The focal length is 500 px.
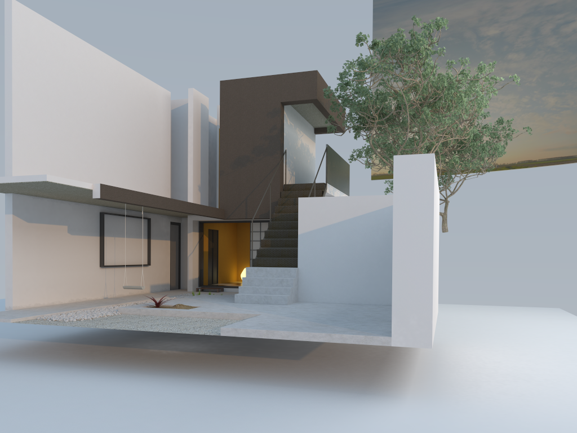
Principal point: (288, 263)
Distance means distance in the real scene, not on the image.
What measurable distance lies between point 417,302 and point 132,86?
1008 cm

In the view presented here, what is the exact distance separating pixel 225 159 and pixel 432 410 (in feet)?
31.7

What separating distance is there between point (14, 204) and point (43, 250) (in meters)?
1.10

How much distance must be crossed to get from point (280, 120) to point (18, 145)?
6274 millimetres

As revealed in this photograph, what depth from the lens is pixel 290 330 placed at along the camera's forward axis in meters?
6.69

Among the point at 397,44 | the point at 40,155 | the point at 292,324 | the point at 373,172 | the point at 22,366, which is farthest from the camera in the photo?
the point at 373,172

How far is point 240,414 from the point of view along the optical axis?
5.49 metres

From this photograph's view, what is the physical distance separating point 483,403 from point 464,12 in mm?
21730

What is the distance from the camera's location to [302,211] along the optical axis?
10.7 m

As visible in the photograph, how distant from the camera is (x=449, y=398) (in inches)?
243

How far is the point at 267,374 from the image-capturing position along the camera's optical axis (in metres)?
7.33

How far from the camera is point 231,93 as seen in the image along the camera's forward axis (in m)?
13.5

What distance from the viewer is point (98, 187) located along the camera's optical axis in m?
8.72

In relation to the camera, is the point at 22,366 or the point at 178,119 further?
the point at 178,119

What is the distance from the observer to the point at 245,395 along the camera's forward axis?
6.24 metres

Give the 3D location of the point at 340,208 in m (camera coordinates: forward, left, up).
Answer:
(10.44, -1.08, 1.16)

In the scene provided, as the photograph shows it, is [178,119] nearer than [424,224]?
No

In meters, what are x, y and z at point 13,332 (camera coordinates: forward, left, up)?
(10.98, 6.07, -1.53)

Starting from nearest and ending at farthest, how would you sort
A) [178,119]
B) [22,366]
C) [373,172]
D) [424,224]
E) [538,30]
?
[424,224] < [22,366] < [178,119] < [538,30] < [373,172]

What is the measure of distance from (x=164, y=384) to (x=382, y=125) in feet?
26.0

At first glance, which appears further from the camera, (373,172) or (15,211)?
(373,172)

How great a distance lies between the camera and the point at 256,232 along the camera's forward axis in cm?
1414

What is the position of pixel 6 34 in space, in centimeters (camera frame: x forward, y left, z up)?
(930, 527, 427)
